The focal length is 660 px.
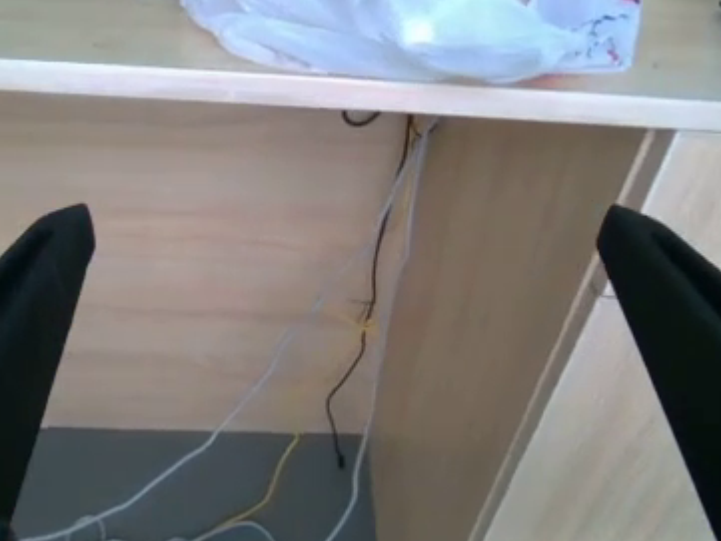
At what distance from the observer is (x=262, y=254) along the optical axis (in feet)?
3.088

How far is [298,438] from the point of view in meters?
1.163

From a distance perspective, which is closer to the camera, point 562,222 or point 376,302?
point 562,222

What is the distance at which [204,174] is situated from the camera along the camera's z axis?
85.6cm

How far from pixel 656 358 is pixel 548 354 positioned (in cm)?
42.5

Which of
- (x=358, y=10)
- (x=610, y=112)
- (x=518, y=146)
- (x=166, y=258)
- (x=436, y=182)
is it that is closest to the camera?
(x=358, y=10)

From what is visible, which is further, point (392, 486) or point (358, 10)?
point (392, 486)

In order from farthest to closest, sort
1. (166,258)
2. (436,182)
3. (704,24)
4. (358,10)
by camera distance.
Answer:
(166,258)
(436,182)
(704,24)
(358,10)

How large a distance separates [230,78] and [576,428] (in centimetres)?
39.7

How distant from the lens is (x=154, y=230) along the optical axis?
2.970ft

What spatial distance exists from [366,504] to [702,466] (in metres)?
1.065

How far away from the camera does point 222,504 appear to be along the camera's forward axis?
3.533 ft

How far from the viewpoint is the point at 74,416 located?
44.68 inches

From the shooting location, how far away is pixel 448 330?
0.758 metres

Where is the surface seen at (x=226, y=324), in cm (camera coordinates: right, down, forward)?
(-21.3, 8.6, 102.0)

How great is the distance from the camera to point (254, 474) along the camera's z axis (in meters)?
1.114

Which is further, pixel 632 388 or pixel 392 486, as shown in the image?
pixel 392 486

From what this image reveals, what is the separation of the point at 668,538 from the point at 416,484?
300 mm

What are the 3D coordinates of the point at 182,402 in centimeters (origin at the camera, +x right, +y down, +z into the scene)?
(-31.3, 23.1, 112.7)

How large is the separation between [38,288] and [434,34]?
0.259 m

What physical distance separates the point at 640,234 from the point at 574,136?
39.5cm

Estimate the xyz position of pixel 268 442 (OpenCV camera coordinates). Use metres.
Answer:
(-0.166, 0.303, 1.153)

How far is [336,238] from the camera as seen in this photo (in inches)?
36.76
